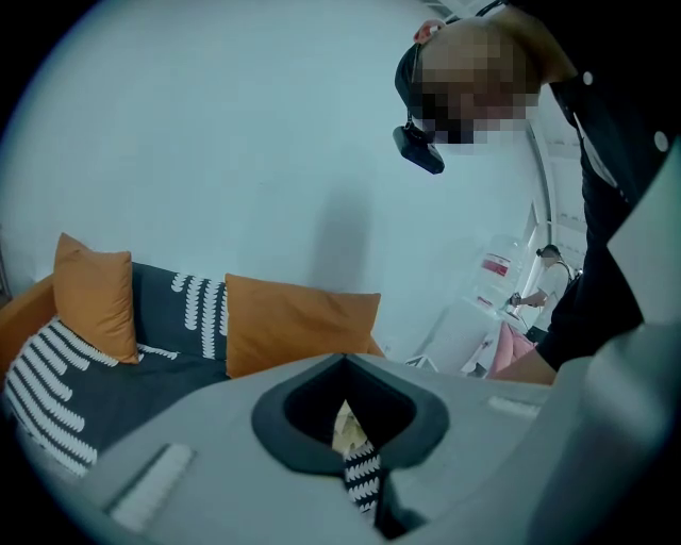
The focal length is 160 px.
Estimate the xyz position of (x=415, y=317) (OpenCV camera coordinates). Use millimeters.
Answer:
(451, 273, 940)

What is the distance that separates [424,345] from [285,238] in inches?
45.65

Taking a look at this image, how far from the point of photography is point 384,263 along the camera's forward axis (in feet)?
2.33

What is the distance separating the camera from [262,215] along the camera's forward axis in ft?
1.57

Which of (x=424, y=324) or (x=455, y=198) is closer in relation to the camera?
(x=455, y=198)

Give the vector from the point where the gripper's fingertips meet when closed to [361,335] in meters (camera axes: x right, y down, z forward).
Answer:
(0.057, 0.170, 0.449)

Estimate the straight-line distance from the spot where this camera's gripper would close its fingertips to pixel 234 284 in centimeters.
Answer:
44.6

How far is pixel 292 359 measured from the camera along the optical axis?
1.526ft

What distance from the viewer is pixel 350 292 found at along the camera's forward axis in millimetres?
697

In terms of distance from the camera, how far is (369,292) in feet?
2.41

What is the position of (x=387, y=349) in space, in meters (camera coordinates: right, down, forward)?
(0.282, 0.480, 0.950)

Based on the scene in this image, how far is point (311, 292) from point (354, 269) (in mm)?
230

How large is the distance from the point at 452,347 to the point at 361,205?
996 mm

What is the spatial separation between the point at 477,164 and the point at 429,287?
829mm

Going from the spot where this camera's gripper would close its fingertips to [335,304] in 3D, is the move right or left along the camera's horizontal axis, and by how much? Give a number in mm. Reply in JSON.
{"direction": "left", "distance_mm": 33}

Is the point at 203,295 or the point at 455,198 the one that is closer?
the point at 203,295

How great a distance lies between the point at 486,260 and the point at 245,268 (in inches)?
49.54

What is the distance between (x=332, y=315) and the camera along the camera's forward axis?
20.00 inches

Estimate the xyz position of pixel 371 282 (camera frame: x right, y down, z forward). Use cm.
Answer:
(13.0, 3.9, 72.5)

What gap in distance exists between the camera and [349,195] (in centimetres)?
55.1

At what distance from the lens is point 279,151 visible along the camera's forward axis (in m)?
0.42

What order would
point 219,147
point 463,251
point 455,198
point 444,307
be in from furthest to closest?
point 444,307 > point 463,251 > point 455,198 > point 219,147

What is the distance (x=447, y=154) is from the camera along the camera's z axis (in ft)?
2.00

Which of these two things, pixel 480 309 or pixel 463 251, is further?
pixel 463 251

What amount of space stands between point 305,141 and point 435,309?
3.774 feet

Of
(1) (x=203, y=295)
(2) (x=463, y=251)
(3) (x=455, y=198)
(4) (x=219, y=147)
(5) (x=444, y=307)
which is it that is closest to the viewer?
(4) (x=219, y=147)

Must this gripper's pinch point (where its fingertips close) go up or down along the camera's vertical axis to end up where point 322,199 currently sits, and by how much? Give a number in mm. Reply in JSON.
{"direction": "up", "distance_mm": 312}
